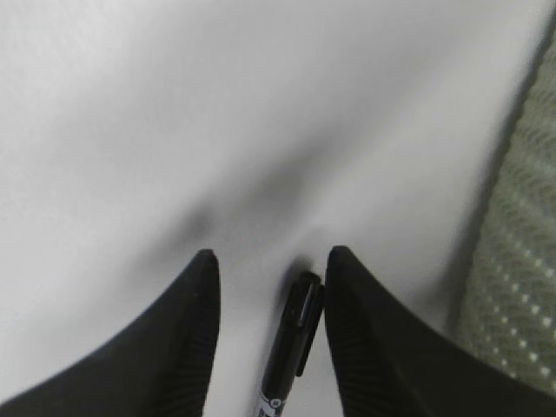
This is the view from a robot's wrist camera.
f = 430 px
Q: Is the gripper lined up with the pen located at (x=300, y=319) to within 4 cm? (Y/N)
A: Y.
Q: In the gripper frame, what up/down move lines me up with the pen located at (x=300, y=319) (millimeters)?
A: down: 25
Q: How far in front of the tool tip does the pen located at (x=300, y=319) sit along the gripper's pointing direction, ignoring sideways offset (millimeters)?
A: 13
